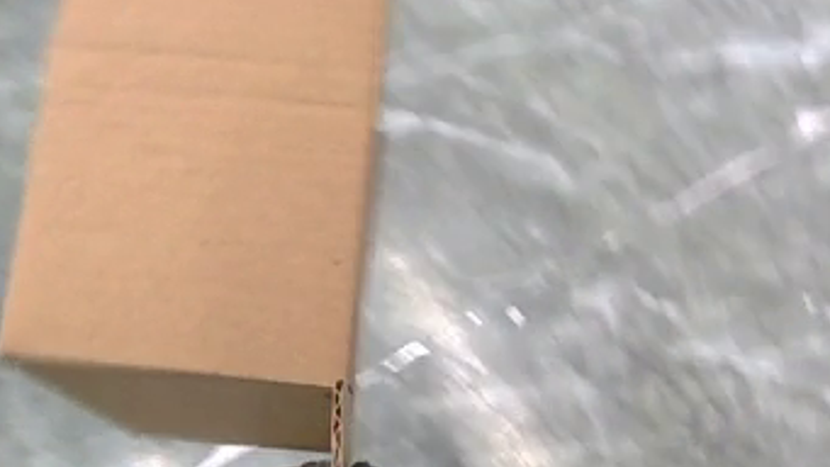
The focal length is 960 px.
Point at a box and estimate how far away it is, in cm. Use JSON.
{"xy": [215, 132], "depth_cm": 17.0}
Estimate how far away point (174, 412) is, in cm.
19.1
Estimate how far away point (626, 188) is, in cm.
43.4
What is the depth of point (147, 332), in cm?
16.3
